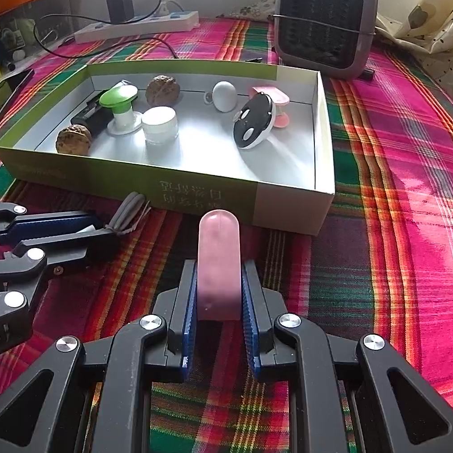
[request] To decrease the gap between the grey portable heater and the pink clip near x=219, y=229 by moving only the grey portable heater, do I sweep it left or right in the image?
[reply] left
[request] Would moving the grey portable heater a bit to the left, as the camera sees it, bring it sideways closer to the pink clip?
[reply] yes
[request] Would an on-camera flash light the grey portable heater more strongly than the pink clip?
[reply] no
